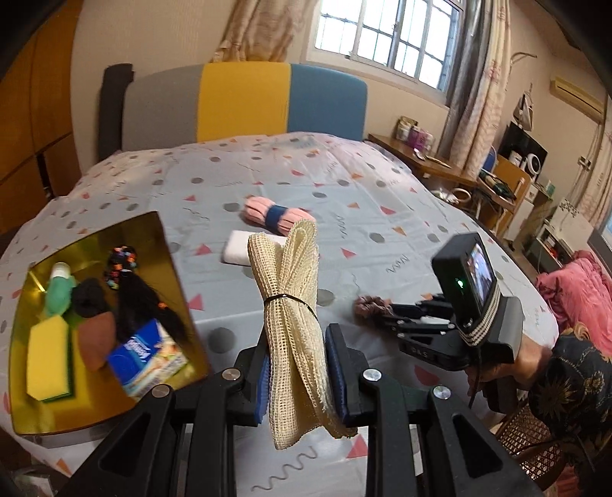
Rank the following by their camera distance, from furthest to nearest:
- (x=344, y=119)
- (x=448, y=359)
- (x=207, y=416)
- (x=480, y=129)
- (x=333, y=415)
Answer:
(x=480, y=129) > (x=344, y=119) > (x=448, y=359) > (x=333, y=415) > (x=207, y=416)

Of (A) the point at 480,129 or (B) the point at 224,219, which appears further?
(A) the point at 480,129

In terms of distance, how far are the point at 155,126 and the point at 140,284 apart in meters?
0.916

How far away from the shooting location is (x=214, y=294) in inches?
10.93

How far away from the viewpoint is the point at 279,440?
75mm

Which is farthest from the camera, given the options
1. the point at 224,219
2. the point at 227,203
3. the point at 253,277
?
the point at 227,203

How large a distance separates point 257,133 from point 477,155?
147.9 cm

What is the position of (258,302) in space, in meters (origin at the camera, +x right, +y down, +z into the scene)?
(-0.051, 0.043, 0.282)

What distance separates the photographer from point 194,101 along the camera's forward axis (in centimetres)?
72.5

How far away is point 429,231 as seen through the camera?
464 mm

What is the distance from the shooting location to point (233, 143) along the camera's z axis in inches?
31.64

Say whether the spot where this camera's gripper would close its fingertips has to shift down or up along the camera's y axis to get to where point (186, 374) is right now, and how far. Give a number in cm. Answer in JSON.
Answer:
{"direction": "down", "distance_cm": 7.2}

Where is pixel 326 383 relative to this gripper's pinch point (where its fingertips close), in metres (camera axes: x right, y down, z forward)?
(0.010, 0.010, -0.048)

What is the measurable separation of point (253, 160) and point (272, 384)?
2.273 feet

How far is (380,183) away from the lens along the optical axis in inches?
21.95

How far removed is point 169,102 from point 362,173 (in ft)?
2.798

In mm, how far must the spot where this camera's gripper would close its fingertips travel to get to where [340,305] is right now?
177

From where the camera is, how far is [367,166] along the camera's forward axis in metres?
0.616

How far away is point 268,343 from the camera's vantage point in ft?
0.311

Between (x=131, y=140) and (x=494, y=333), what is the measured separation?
1.250 metres

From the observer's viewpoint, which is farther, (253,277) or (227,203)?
(227,203)

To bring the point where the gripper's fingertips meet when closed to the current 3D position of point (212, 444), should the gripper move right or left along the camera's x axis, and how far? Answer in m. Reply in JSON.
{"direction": "left", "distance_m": 0.022}

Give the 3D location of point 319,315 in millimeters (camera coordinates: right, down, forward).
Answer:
(23, 59, 281)

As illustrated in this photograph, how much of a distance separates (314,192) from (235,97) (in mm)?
657

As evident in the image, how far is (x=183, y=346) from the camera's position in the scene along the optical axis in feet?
0.718

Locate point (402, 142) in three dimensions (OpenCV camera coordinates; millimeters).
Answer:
(654, -805, 1258)

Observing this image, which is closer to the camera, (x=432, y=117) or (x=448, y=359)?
(x=448, y=359)
